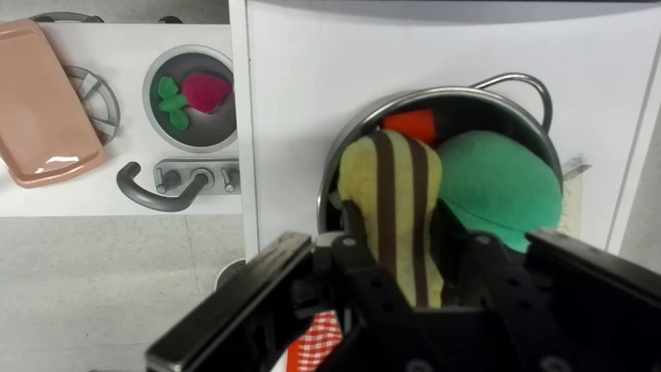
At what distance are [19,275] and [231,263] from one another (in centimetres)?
67.0

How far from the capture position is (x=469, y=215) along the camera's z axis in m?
0.163

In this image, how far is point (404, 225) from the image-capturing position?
156 millimetres

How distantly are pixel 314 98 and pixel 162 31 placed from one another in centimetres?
44.6

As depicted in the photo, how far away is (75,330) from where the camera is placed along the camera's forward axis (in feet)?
4.146

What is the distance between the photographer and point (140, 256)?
3.876 feet

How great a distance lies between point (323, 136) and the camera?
229mm

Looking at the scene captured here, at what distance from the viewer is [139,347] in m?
1.290

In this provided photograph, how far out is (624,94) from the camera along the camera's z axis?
22.5 centimetres

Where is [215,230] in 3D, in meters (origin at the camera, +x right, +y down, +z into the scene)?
(-0.347, 0.135, 1.154)

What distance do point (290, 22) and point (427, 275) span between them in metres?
0.152

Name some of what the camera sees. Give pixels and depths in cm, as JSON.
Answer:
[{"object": "green plush toy", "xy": [500, 181], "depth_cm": 16.5}]

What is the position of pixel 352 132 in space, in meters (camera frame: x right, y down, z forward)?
(0.012, -0.028, 0.199)

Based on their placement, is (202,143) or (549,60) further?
(202,143)

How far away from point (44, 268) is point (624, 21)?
148.3 cm

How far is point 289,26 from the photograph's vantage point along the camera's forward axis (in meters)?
0.211

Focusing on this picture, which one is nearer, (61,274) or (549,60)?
(549,60)

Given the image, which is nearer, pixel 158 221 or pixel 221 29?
pixel 221 29
